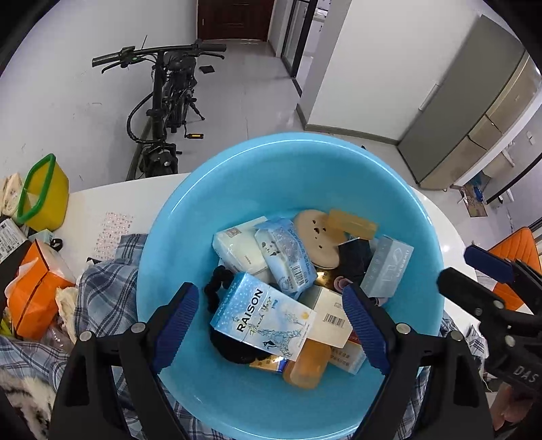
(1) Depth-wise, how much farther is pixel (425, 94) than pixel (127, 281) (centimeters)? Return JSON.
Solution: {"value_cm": 88.8}
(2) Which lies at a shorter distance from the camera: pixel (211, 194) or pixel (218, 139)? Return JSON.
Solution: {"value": "pixel (211, 194)"}
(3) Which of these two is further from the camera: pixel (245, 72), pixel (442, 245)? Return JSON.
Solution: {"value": "pixel (245, 72)"}
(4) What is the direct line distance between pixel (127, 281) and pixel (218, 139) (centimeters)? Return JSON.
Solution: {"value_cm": 137.9}
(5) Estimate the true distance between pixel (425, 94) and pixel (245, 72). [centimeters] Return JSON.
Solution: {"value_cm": 187.4}
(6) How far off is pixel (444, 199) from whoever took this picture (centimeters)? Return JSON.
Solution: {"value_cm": 153.9}
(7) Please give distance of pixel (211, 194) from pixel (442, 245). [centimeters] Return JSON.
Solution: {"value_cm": 49.7}
